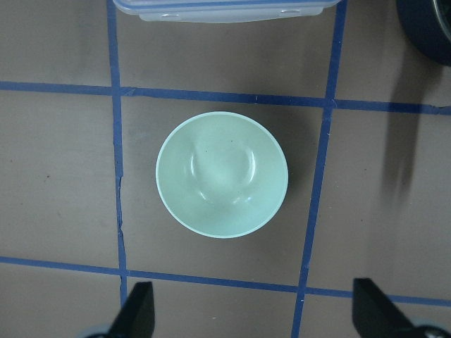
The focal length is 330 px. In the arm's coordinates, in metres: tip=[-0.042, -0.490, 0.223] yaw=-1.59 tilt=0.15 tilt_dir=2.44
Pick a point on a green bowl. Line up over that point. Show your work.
Green bowl: pixel (223, 170)
Spot straight below the gripper: (256, 175)
Gap right in the image ≈ -0.039 m
Gap up in the image ≈ 0.003 m
Image right, in the arm's axes = (cos(yaw), sin(yaw)) = (cos(-1.59), sin(-1.59)) = (-0.019, -1.000)
Image up, in the arm's axes = (-sin(yaw), cos(yaw)) = (1.000, -0.019)
Move = gap right × image right + gap up × image up = -0.039 × (-0.019, -1.000) + 0.003 × (1.000, -0.019) = (0.004, 0.039) m
Goal = tip + move = (-0.042, -0.490) + (0.004, 0.039) = (-0.038, -0.451) m
Distance to move = √(0.004² + 0.039²) = 0.039 m
Already lined up (within 0.02 m)? 0.039 ≥ 0.02, so no
